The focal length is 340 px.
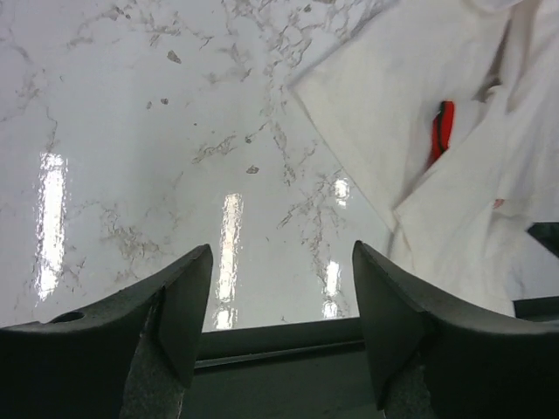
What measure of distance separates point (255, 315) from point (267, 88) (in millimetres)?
198

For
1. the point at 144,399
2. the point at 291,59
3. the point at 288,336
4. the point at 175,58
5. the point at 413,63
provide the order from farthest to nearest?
the point at 413,63
the point at 288,336
the point at 291,59
the point at 175,58
the point at 144,399

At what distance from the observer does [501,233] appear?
0.444 metres

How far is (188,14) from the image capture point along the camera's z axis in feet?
0.840

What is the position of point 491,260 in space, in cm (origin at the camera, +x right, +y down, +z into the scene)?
(26.9, 6.4, 44.0)

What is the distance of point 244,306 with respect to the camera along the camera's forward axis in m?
0.299

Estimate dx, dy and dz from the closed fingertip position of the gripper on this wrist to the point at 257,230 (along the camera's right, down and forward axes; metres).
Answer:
(-0.022, -0.001, 0.148)

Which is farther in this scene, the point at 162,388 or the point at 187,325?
the point at 187,325

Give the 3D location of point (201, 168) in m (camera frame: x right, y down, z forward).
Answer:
(-0.066, -0.034, 0.271)

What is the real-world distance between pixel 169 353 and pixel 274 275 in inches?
8.52

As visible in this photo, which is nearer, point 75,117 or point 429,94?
point 75,117

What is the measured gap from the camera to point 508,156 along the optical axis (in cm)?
43.4

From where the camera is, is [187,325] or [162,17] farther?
[162,17]

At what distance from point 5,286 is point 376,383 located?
24.3cm

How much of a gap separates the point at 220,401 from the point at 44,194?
216 mm

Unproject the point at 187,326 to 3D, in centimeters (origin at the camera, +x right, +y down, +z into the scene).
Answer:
(-3.2, 3.8, 11.1)

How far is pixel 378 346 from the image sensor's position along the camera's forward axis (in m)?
0.109

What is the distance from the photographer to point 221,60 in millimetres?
270

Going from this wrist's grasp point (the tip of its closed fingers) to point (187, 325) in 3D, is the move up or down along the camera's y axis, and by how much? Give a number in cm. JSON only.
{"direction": "down", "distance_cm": 1.9}

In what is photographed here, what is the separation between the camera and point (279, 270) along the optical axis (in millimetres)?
310

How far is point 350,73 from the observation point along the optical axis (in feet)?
1.054

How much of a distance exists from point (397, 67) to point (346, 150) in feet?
0.345

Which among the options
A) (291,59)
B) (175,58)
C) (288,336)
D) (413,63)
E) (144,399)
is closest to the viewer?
(144,399)

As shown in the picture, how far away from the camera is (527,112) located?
0.441 metres

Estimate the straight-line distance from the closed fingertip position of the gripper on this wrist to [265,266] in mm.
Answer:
158

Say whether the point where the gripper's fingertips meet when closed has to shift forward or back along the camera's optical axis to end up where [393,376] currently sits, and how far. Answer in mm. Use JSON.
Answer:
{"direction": "back", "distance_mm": 55}

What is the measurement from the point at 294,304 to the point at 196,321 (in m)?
0.208
